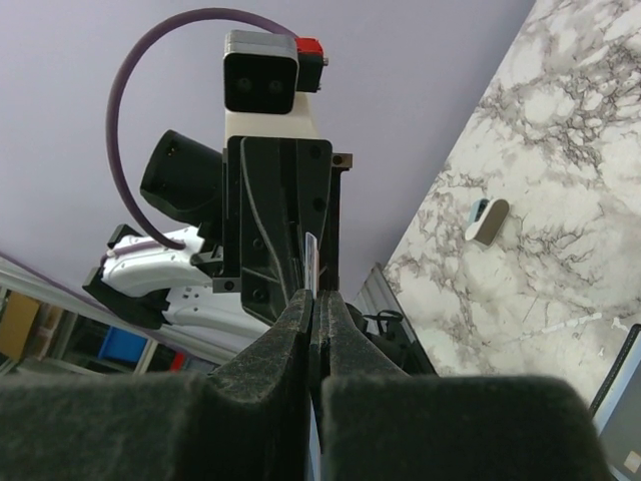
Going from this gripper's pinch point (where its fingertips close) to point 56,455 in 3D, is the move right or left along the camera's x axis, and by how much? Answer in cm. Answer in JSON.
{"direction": "left", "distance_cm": 1.8}

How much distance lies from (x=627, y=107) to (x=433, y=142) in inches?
15.71

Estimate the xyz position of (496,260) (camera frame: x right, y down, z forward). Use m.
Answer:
(0.211, 0.023, 0.510)

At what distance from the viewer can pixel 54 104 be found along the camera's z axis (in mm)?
743

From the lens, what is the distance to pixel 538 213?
474mm

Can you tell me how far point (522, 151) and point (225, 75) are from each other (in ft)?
1.441

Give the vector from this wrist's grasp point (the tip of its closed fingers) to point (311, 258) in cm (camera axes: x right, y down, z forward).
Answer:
(-0.4, -1.1, 6.6)

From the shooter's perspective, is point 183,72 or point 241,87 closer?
point 241,87

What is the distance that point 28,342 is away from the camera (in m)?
2.084

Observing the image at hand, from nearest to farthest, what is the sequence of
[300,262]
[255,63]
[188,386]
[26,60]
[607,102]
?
[188,386] → [300,262] → [255,63] → [607,102] → [26,60]

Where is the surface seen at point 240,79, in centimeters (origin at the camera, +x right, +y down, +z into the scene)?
(-4.6, -9.3, 25.2)

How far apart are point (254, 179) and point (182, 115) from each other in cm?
57.6

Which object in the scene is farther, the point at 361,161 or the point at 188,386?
the point at 361,161

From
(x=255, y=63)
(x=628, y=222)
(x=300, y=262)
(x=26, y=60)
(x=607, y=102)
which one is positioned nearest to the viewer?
(x=300, y=262)

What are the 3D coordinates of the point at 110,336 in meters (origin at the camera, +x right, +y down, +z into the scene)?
(-1.020, 0.467, 2.144)

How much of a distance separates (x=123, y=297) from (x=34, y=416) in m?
0.551

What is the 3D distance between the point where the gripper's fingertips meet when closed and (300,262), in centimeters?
6.9

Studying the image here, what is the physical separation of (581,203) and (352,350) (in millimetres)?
417

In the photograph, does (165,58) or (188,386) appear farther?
(165,58)

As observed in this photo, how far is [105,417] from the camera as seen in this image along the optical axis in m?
0.032

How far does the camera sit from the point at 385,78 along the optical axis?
75.7 cm

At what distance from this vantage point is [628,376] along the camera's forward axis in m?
0.292

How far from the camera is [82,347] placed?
2.276 metres

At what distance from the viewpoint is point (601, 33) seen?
501 millimetres

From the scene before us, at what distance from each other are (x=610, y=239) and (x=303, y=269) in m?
0.305

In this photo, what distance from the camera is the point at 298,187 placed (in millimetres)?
243

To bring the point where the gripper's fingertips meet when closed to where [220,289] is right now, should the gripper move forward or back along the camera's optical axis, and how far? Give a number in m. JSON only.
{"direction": "forward", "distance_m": 0.120}
